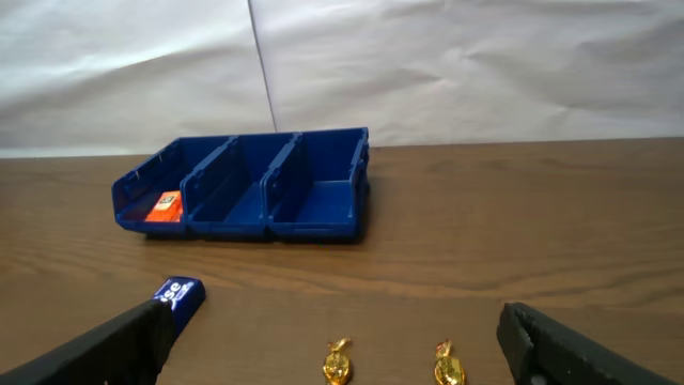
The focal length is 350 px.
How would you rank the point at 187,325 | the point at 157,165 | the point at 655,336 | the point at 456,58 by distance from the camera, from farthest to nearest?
the point at 456,58
the point at 157,165
the point at 187,325
the point at 655,336

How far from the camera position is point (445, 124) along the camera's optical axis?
1.867ft

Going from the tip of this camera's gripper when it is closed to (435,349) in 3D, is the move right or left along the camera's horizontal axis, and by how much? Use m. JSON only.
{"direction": "right", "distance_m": 0.074}

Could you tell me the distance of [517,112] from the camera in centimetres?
53.7

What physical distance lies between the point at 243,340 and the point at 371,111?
0.41 meters

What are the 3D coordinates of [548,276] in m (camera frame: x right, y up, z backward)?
(0.192, -0.075, -0.321)

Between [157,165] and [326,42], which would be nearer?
[157,165]

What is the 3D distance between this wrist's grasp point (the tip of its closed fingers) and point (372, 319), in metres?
0.22

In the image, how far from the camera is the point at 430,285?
0.33 meters

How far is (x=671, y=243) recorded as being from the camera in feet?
1.11

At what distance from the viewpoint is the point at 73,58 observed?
65.1 cm

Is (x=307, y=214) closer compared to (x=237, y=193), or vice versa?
(x=307, y=214)

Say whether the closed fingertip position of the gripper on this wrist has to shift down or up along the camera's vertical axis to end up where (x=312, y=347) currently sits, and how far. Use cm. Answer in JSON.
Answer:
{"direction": "down", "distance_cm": 9.4}

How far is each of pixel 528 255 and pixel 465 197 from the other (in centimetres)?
12.0

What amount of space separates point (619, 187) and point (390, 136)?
0.32 metres

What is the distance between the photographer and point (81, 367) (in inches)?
2.47

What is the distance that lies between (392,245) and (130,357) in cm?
32.5

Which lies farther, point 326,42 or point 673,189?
point 326,42

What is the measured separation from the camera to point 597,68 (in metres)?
0.49

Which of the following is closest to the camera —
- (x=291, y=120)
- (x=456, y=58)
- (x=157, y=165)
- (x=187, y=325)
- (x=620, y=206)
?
(x=187, y=325)

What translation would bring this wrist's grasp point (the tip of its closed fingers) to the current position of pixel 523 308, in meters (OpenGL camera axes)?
(0.048, 0.001, 0.008)

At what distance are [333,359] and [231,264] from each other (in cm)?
17.6

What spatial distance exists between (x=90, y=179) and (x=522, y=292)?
0.73 m

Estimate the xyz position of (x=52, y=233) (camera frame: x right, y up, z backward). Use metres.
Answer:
(-0.409, -0.054, -0.494)

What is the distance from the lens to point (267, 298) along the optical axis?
13.35 inches

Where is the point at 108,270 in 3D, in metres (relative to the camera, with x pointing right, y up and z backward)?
(-0.272, -0.087, -0.407)

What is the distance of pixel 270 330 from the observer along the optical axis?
305mm
